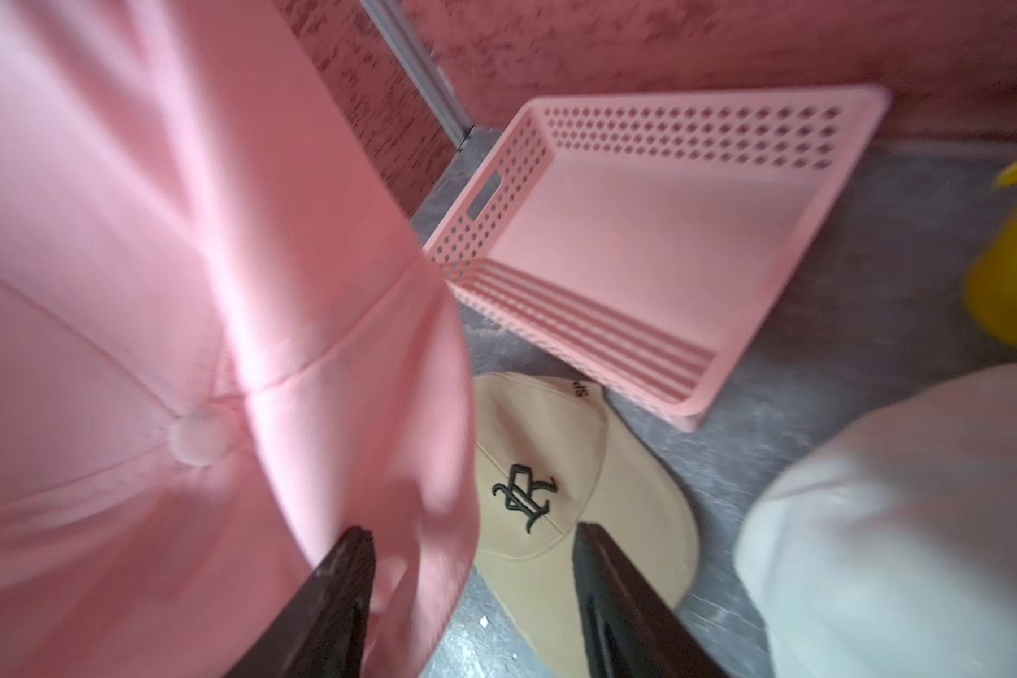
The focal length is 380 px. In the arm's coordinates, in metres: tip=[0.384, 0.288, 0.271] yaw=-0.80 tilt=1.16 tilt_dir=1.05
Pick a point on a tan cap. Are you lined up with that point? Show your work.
Tan cap: pixel (563, 467)
Going straight down, the gripper lands at: (661, 599)
Error right in the picture ≈ -0.043 m
Error up in the picture ≈ 0.081 m
Picture right, in the arm's axes = (cos(yaw), sin(yaw)) = (cos(-0.80), sin(-0.80)) = (0.697, -0.717)
Picture up, in the arm's axes = (-sin(yaw), cos(yaw)) = (0.717, 0.697)
Move = error right × picture right + error up × picture up = -0.043 × (0.697, -0.717) + 0.081 × (0.717, 0.697) = (0.028, 0.087) m
Goal = tip + move = (0.384, 0.288) + (0.028, 0.087) = (0.412, 0.375) m
Distance to move = √(0.028² + 0.087²) = 0.091 m
Lined up (within 0.02 m)? 0.091 ≥ 0.02, so no
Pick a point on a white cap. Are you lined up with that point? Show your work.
White cap: pixel (876, 556)
Going straight down, the gripper lands at: (661, 599)
Error right in the picture ≈ 0.105 m
Error up in the picture ≈ 0.008 m
Picture right, in the arm's axes = (cos(yaw), sin(yaw)) = (cos(-0.80), sin(-0.80)) = (0.697, -0.717)
Picture up, in the arm's axes = (-sin(yaw), cos(yaw)) = (0.717, 0.697)
Move = error right × picture right + error up × picture up = 0.105 × (0.697, -0.717) + 0.008 × (0.717, 0.697) = (0.079, -0.070) m
Goal = tip + move = (0.384, 0.288) + (0.079, -0.070) = (0.463, 0.218) m
Distance to move = √(0.079² + (-0.070)²) = 0.106 m
Lined up (within 0.02 m)? 0.106 ≥ 0.02, so no
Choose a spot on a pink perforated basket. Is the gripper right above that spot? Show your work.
Pink perforated basket: pixel (630, 224)
Going straight down, the gripper lands at: (661, 599)
Error right in the picture ≈ 0.058 m, after correcting for the viewing angle (in raw pixels, the point is left of the landing spot)
Error up in the picture ≈ 0.318 m
Picture right, in the arm's axes = (cos(yaw), sin(yaw)) = (cos(-0.80), sin(-0.80)) = (0.697, -0.717)
Picture up, in the arm's axes = (-sin(yaw), cos(yaw)) = (0.717, 0.697)
Move = error right × picture right + error up × picture up = 0.058 × (0.697, -0.717) + 0.318 × (0.717, 0.697) = (0.268, 0.180) m
Goal = tip + move = (0.384, 0.288) + (0.268, 0.180) = (0.652, 0.468) m
Distance to move = √(0.268² + 0.180²) = 0.323 m
Lined up (within 0.02 m)? 0.323 ≥ 0.02, so no
